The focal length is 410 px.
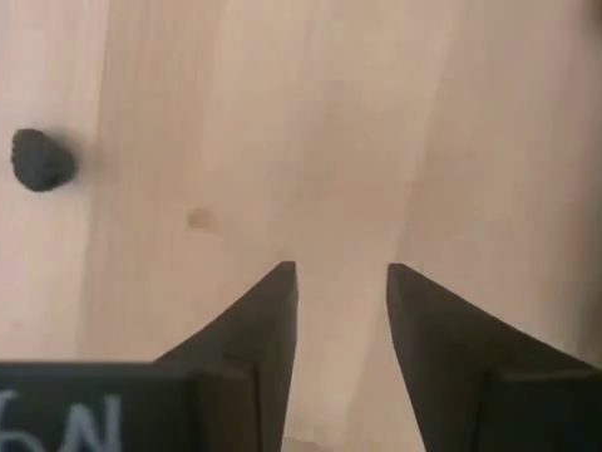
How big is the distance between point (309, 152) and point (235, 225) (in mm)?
47

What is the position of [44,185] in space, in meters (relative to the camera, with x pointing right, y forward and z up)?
(-0.110, 0.173, 0.017)

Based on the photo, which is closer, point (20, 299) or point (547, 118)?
point (547, 118)

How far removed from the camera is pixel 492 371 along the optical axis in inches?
2.36

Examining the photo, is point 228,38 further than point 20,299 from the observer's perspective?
No

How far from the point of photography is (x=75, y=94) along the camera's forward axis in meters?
0.18

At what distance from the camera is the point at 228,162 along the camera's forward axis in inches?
7.07

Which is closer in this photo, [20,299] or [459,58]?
[459,58]

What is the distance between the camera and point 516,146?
0.562 feet

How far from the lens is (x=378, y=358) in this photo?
19.7 centimetres

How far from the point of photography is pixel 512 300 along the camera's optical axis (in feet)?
0.61

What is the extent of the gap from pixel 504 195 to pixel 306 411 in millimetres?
140

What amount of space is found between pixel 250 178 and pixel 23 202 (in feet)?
0.35

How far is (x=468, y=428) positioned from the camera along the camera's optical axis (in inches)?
2.67

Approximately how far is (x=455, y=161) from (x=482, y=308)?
7.0cm

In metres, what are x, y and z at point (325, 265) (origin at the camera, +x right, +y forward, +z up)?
(0.011, 0.188, -0.018)

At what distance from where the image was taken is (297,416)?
0.21 m
